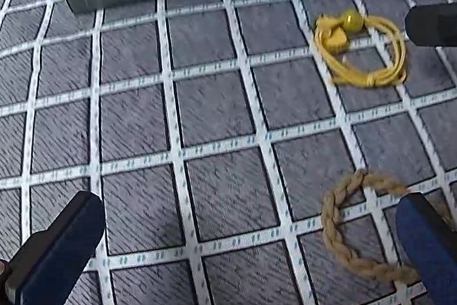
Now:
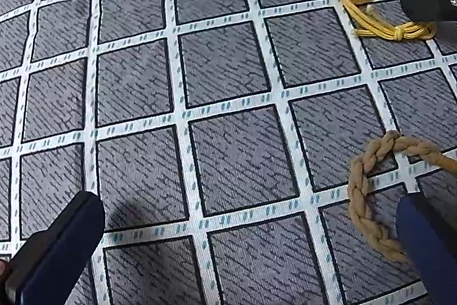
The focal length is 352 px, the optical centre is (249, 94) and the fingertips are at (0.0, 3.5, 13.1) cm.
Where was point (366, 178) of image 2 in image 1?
[337, 209]
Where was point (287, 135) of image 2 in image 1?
[270, 173]
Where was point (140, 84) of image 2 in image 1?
[140, 125]
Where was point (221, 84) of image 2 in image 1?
[212, 126]
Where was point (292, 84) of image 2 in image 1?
[274, 127]
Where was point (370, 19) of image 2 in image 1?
[345, 67]
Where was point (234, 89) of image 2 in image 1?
[223, 132]
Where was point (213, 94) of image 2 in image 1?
[205, 135]
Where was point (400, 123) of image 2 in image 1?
[369, 161]
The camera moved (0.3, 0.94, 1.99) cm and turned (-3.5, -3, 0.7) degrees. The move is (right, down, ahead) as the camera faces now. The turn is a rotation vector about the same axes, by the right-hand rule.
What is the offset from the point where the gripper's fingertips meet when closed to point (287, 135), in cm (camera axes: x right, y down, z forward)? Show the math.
Match in image 1: (270, 173)
Lens distortion: small
Corrected for the turn = (270, 173) rotated by (3.5, 3, -0.7) degrees = (289, 151)
Disparity in y = 151 - 135 = 16 px
Pixels from centre = 151 - 94 = 57 px
Depth = (focal length · move down - pixels from centre · move ahead) / disparity = (352 · 0.94 - 57 · 1.99) / 16 = (330.88 - 113.43) / 16 = 217.45 / 16 = 13.6 cm
Right of the camera = (x - centre x) · depth / focal length = (287 - 249) · 13.6 / 352 = 1.5 cm
Down from the camera = (y - centre y) · depth / focal length = (135 - 94) · 13.6 / 352 = 1.6 cm
Offset = (right, down, depth) - fingertips = (1.5, 1.6, 13.6) - (0.0, 3.5, 13.1) = (1.5, -1.9, 0.5) cm
Between the fingers? maybe
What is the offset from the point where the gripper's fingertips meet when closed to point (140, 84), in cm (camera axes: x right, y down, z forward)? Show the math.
Match in image 1: (140, 125)
Lens distortion: small
Corrected for the turn = (140, 125) rotated by (3.5, 3, -0.7) degrees = (160, 104)
Disparity in x = 160 - 140 = 20 px
Pixels from centre = 160 - 249 = -89 px
Depth = (focal length · move right - pixels from centre · move ahead) / disparity = (352 · 0.3 - (-89) · 1.99) / 20 = (105.6 - (-177.11)) / 20 = 282.71 / 20 = 14.1 cm
Right of the camera = (x - centre x) · depth / focal length = (140 - 249) · 14.1 / 352 = -4.4 cm
Down from the camera = (y - centre y) · depth / focal length = (84 - 94) · 14.1 / 352 = -0.4 cm
Offset = (right, down, depth) - fingertips = (-4.4, -0.4, 14.1) - (0.0, 3.5, 13.1) = (-4.4, -3.9, 1.0) cm
Between the fingers? no
